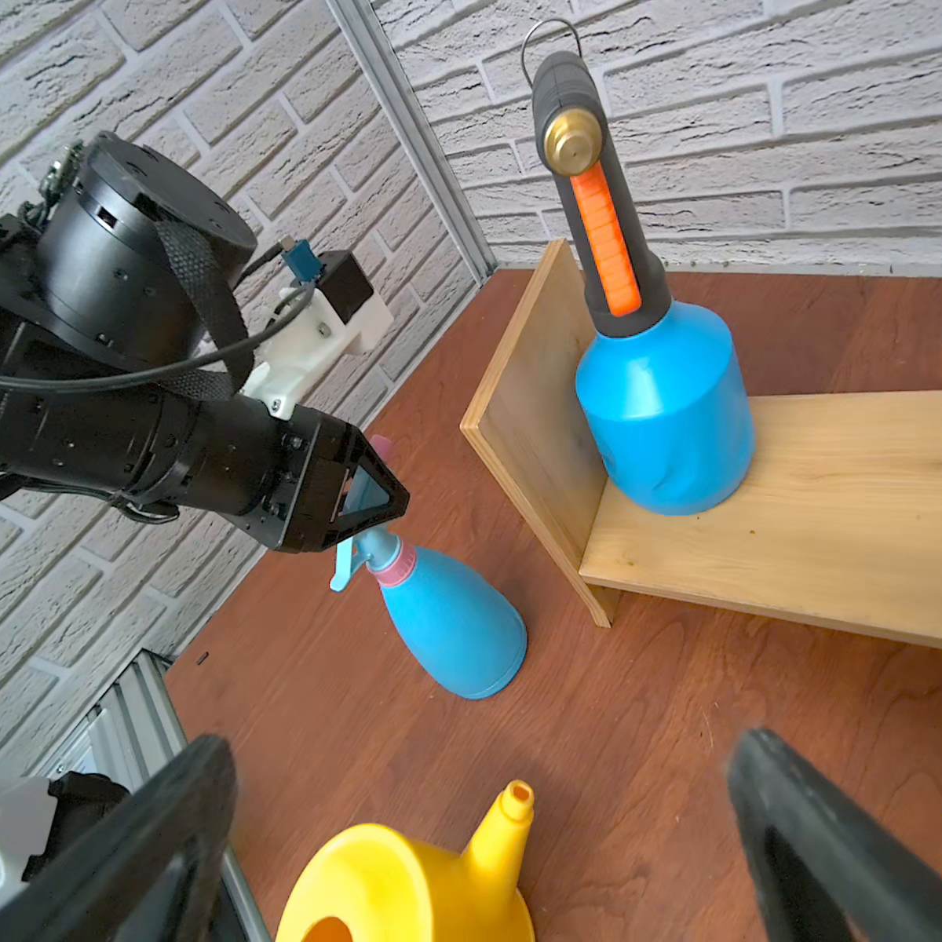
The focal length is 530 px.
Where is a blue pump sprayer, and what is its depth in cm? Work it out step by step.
Position in the image: (458, 622)
Edges: (402, 637), (465, 566)
Span in the image = √((465 − 402)² + (637 − 566)²) = 95 px
Physical span ≈ 6.5 cm
Distance = focal length × physical span ÷ span in the image = 530 × 6.5 ÷ 95 = 36.3 cm
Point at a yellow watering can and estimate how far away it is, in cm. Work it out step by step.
Position in the image: (380, 888)
Edges: (311, 861), (521, 861)
Span in the image = 521 − 311 = 210 px
Physical span ≈ 11.2 cm
Distance = focal length × physical span ÷ span in the image = 530 × 11.2 ÷ 210 = 28.3 cm
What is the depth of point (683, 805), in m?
0.328
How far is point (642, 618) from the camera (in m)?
0.411
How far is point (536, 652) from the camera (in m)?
0.437
